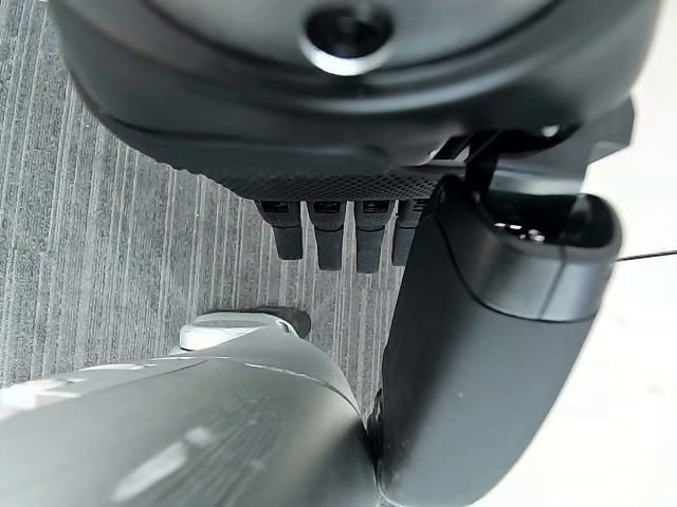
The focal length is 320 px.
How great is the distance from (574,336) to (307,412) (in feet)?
0.224

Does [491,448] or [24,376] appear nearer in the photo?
[491,448]

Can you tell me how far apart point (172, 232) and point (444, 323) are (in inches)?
22.16

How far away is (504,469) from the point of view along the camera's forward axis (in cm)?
8.4

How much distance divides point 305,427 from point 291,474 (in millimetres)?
14

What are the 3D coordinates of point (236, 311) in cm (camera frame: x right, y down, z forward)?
(-19.8, 7.9, 53.9)

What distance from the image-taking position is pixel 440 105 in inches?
1.93

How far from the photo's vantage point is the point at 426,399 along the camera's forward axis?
74 mm

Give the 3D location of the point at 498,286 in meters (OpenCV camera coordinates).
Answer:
(0.025, 0.004, 0.055)

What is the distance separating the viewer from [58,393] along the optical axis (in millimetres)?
71

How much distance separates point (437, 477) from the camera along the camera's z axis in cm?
8.9

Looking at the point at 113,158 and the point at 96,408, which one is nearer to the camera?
the point at 96,408

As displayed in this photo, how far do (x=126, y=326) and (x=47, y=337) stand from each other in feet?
0.347

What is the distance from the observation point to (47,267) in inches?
18.82

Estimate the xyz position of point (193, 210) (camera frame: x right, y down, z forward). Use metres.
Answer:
(-0.268, -0.089, 0.535)

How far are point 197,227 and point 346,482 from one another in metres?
0.532

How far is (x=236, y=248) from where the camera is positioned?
547mm

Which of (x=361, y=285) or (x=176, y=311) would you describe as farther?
(x=361, y=285)

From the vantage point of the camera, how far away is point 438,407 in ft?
0.238

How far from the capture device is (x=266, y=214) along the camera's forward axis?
0.440ft

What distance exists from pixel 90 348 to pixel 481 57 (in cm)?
62.7
